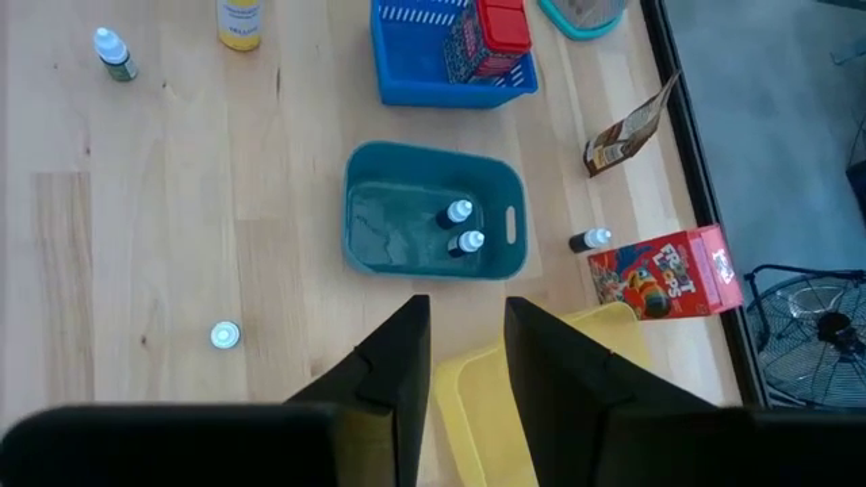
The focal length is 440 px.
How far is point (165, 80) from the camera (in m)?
0.351
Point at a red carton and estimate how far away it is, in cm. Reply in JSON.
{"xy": [666, 275], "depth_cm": 38.2}
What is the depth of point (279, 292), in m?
0.349
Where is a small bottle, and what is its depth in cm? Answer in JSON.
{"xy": [112, 52], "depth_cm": 30.9}
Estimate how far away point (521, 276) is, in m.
0.435
